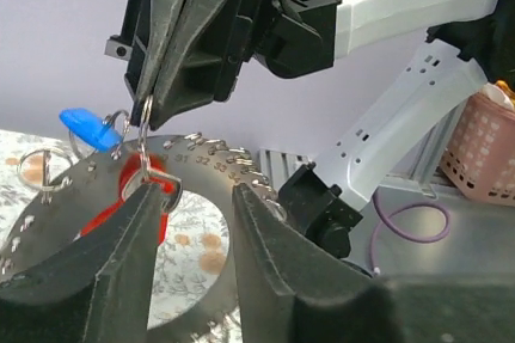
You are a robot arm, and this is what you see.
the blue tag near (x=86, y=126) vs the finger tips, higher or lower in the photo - higher
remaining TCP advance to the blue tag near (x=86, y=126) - 0.040 metres
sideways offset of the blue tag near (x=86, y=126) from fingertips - left 0.043 metres
